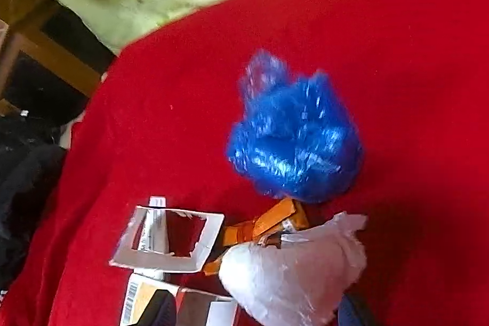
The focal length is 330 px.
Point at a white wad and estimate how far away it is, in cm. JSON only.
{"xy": [291, 286], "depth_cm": 13.8}
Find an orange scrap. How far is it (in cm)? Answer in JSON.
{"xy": [270, 224], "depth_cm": 19.6}
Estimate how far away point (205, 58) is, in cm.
47.8
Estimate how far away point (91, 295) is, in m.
0.381
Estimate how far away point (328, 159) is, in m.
0.161
